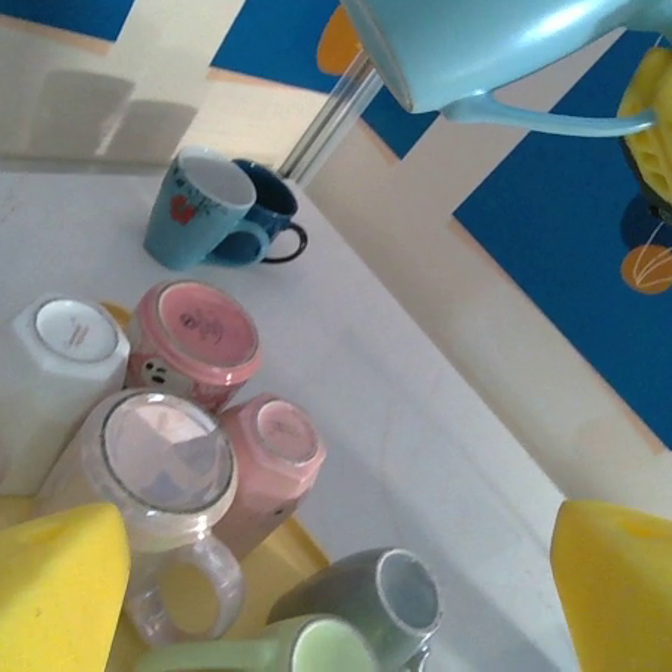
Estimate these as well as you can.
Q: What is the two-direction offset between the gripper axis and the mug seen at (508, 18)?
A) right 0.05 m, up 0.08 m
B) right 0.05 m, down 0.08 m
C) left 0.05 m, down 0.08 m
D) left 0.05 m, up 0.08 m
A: A
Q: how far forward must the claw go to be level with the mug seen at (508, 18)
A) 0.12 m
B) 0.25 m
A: A
